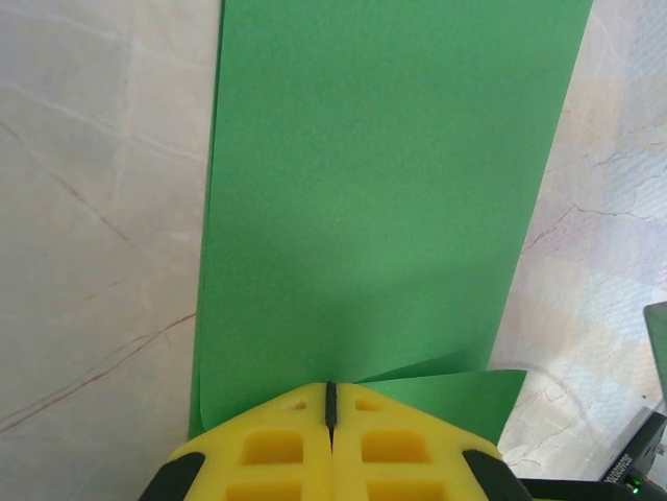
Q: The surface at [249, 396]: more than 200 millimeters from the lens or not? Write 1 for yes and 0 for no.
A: 0
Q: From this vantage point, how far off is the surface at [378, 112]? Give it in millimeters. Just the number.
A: 80
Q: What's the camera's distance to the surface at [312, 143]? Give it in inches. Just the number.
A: 2.9
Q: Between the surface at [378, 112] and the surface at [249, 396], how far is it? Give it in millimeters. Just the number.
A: 62
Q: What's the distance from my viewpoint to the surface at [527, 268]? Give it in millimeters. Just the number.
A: 138
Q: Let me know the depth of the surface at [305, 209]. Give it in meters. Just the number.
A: 0.076
